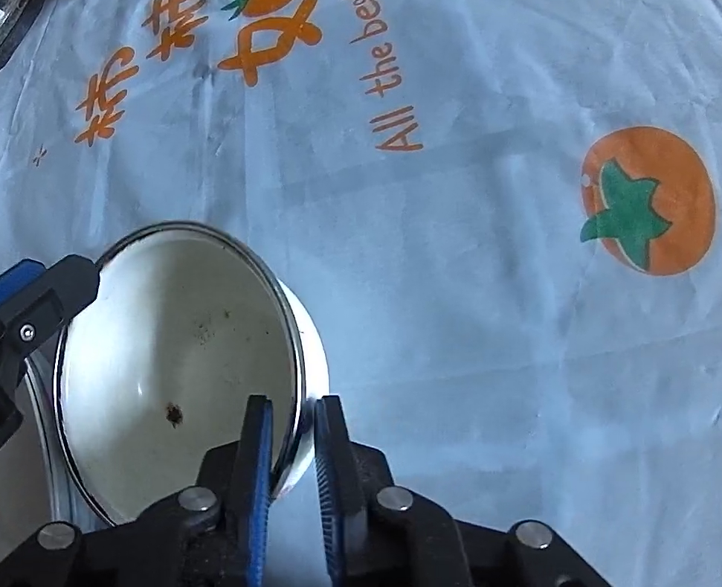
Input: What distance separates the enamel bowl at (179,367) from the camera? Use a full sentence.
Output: The enamel bowl at (179,367) has a depth from the camera of 155 millimetres.
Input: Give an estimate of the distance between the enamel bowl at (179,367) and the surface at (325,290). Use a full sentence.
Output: As the crow flies, the enamel bowl at (179,367) to the surface at (325,290) is 60 millimetres.
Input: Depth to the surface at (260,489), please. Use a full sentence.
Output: Along the camera's viewing axis, the surface at (260,489) is 81 millimetres out.
